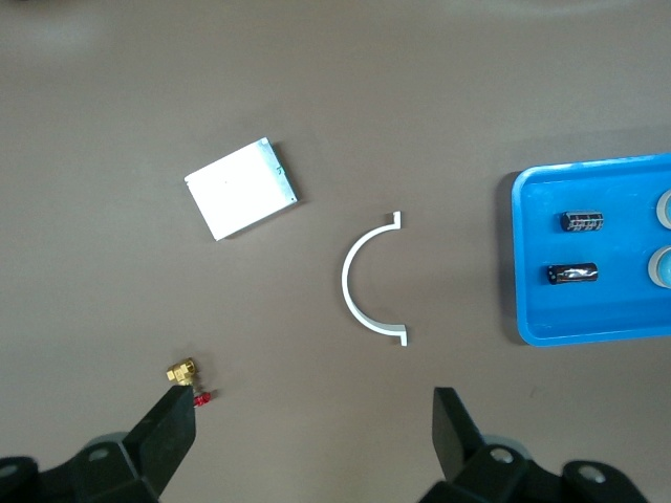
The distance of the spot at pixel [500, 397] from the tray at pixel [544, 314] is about 0.148 m.
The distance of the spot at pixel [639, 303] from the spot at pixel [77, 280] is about 0.867 m.
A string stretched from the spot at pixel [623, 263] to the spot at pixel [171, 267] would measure 0.689 m.
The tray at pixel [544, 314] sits 0.621 m from the camera.
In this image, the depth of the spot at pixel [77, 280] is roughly 0.625 m.
